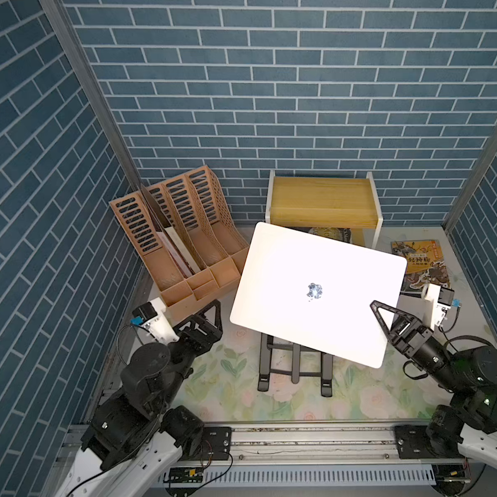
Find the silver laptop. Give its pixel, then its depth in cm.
(316, 293), 58.9 cm
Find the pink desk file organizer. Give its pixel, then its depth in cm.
(189, 241), 102.3 cm
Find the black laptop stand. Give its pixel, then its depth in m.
(267, 344), 0.856 m
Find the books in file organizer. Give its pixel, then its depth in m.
(186, 267), 0.938 m
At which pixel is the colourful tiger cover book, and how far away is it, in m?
(425, 265), 1.083 m
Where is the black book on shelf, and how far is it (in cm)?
(336, 232), 97.1 cm
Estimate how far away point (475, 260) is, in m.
1.102
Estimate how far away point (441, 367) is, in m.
0.533
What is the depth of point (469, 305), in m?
1.026
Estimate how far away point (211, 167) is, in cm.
103.3
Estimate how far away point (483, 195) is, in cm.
106.0
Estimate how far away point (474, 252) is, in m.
1.110
